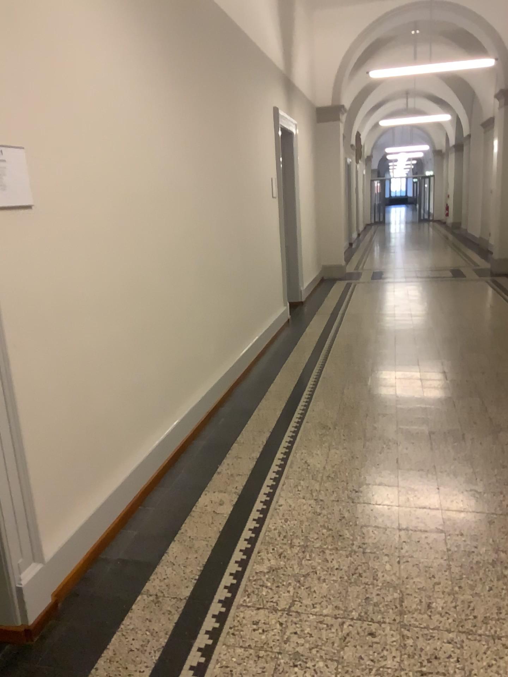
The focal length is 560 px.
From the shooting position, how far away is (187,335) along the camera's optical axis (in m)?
3.75

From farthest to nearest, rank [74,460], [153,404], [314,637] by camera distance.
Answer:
[153,404] → [74,460] → [314,637]

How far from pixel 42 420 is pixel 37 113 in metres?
1.18

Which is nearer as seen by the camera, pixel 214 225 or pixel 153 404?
pixel 153 404

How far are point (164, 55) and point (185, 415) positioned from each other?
2217 mm

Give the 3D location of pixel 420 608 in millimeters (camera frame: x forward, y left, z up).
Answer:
(2070, -621, -1026)

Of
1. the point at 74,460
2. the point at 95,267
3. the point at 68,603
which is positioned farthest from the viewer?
the point at 95,267

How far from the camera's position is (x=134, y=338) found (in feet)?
9.75

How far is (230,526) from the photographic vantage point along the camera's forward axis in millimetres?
2660

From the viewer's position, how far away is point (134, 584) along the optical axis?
2.27 metres

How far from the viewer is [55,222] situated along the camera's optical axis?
2.27m

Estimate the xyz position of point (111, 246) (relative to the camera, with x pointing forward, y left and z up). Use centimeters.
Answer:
(272, 69, 41)

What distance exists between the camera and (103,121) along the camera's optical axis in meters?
2.64

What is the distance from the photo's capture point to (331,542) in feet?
8.17

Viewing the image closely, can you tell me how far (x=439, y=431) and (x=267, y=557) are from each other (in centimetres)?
167

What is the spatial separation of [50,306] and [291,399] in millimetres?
2414

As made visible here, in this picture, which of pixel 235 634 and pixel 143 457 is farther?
pixel 143 457

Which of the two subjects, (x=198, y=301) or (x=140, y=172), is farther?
(x=198, y=301)

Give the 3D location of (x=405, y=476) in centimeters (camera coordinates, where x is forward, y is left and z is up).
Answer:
(304, -83, -79)

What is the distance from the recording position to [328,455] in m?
3.35

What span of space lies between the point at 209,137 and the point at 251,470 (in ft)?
8.20

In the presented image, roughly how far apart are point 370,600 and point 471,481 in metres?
1.10

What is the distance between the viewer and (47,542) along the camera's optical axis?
7.31 ft
